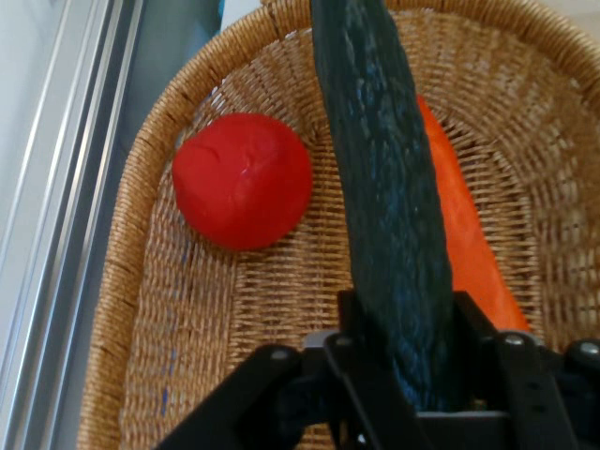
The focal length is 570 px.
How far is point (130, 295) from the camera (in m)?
0.31
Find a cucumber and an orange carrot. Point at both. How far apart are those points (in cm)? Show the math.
Cucumber: pixel (385, 207), depth: about 14.9 cm
Orange carrot: pixel (463, 243), depth: about 28.1 cm
Difference across the image: about 6.0 cm
Depth difference = 28.1 - 14.9 = 13.2 cm
Total distance = sqrt(difference across the image^2 + depth difference^2) = sqrt(6.0^2 + 13.2^2) = 14.5 cm
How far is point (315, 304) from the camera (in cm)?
33.0
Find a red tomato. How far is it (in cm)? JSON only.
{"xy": [243, 180], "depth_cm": 29.8}
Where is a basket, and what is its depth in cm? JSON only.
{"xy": [168, 309], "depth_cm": 32.8}
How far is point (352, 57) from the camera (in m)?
0.15
